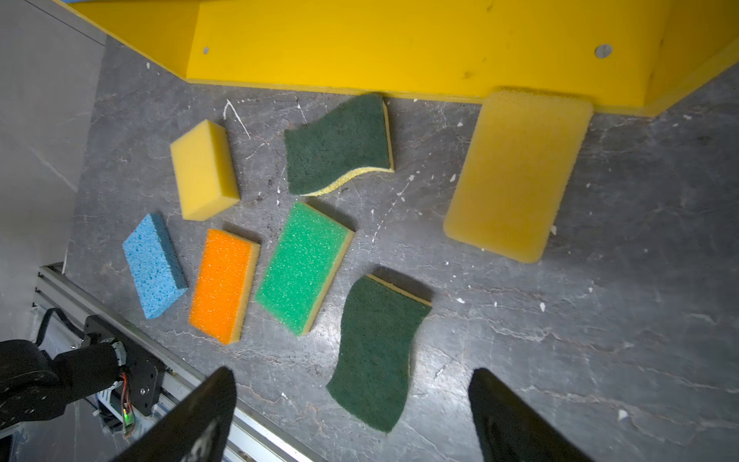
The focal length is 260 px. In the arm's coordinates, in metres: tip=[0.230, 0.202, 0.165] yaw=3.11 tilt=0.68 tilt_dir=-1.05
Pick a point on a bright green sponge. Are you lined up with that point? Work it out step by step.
Bright green sponge: at (314, 241)
Where the gripper would land if lowered vertically: (412, 309)
Offset right in the image ≈ -0.097 m
Offset up in the image ≈ 0.056 m
Image right, in the arm's axes = (cos(yaw), sin(yaw)) = (cos(3.11), sin(3.11)) = (-1.000, 0.032)
Image up, in the arm's axes = (-sin(yaw), cos(yaw)) = (-0.032, -1.000)
Move = offset right × image right + offset up × image up = -0.097 × (-1.000, 0.032) + 0.056 × (-0.032, -1.000) = (0.095, -0.059) m
Goal = tip + move = (0.230, 0.202) + (0.095, -0.059) = (0.325, 0.143) m
Length of the move = √(0.095² + (-0.059)²) = 0.112 m
Lined up (within 0.02 m)? 0.112 ≥ 0.02, so no
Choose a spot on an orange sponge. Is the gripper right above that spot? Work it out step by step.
Orange sponge: at (229, 254)
Where the gripper would land if lowered vertically: (412, 309)
Offset right in the image ≈ -0.211 m
Offset up in the image ≈ 0.045 m
Image right, in the arm's axes = (cos(yaw), sin(yaw)) = (cos(3.11), sin(3.11)) = (-1.000, 0.032)
Image up, in the arm's axes = (-sin(yaw), cos(yaw)) = (-0.032, -1.000)
Move = offset right × image right + offset up × image up = -0.211 × (-1.000, 0.032) + 0.045 × (-0.032, -1.000) = (0.210, -0.052) m
Goal = tip + move = (0.230, 0.202) + (0.210, -0.052) = (0.440, 0.150) m
Length of the move = √(0.210² + (-0.052)²) = 0.216 m
Lined up (within 0.02 m)? 0.216 ≥ 0.02, so no
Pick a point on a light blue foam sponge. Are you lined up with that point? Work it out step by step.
Light blue foam sponge: at (160, 281)
Where the gripper would land if lowered vertically: (412, 309)
Offset right in the image ≈ -0.345 m
Offset up in the image ≈ 0.012 m
Image right, in the arm's axes = (cos(yaw), sin(yaw)) = (cos(3.11), sin(3.11)) = (-1.000, 0.032)
Image up, in the arm's axes = (-sin(yaw), cos(yaw)) = (-0.032, -1.000)
Move = offset right × image right + offset up × image up = -0.345 × (-1.000, 0.032) + 0.012 × (-0.032, -1.000) = (0.345, -0.023) m
Goal = tip + move = (0.230, 0.202) + (0.345, -0.023) = (0.575, 0.179) m
Length of the move = √(0.345² + (-0.023)²) = 0.346 m
Lined up (within 0.02 m)? 0.346 ≥ 0.02, so no
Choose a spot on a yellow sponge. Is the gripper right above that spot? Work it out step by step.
Yellow sponge: at (532, 127)
Where the gripper would land if lowered vertically: (412, 309)
Offset right in the image ≈ 0.091 m
Offset up in the image ≈ 0.129 m
Image right, in the arm's axes = (cos(yaw), sin(yaw)) = (cos(3.11), sin(3.11)) = (-1.000, 0.032)
Image up, in the arm's axes = (-sin(yaw), cos(yaw)) = (-0.032, -1.000)
Move = offset right × image right + offset up × image up = 0.091 × (-1.000, 0.032) + 0.129 × (-0.032, -1.000) = (-0.095, -0.126) m
Goal = tip + move = (0.230, 0.202) + (-0.095, -0.126) = (0.135, 0.076) m
Length of the move = √((-0.095)² + (-0.126)²) = 0.158 m
Lined up (within 0.02 m)? 0.158 ≥ 0.02, so no
